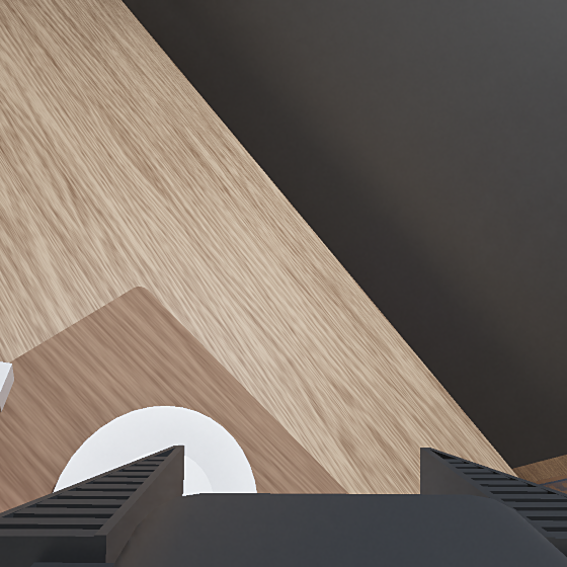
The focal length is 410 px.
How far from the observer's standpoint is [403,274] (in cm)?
69.9

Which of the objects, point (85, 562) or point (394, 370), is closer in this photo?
point (85, 562)

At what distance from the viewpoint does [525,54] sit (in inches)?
18.98

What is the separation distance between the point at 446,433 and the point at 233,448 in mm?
300

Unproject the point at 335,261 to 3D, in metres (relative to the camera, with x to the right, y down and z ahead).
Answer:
(0.080, -0.033, 0.629)

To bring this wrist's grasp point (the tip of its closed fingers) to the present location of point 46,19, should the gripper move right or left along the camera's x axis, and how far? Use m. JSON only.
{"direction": "left", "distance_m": 0.385}

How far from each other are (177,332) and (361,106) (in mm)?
456

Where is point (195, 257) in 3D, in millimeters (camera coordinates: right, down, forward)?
(-111, -33, 517)

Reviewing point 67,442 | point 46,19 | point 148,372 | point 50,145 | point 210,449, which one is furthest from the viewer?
point 46,19

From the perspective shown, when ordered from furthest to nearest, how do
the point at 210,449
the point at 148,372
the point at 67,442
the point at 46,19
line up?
1. the point at 46,19
2. the point at 148,372
3. the point at 210,449
4. the point at 67,442

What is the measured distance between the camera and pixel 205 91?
0.88m

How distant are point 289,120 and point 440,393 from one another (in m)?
0.53

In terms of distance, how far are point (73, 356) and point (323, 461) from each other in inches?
10.83

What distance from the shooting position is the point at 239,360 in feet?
1.52

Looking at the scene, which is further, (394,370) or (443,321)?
(443,321)

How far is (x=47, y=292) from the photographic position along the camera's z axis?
1.350ft

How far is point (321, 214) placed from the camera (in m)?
0.78

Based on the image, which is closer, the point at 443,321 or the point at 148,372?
the point at 148,372

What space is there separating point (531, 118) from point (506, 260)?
0.609ft

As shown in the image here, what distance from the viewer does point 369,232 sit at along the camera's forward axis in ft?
2.35

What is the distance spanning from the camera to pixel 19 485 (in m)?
0.32

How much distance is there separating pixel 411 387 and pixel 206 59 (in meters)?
0.75

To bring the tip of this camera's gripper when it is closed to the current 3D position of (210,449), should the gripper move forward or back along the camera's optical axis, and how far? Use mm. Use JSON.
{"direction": "forward", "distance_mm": 244}

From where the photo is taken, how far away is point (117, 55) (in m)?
0.68

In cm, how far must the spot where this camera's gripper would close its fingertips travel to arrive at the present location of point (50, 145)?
53.8

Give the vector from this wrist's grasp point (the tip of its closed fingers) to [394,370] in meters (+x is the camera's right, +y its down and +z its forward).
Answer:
(0.144, 0.055, 0.418)

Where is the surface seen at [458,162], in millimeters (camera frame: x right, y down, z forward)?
(246, -170, 576)
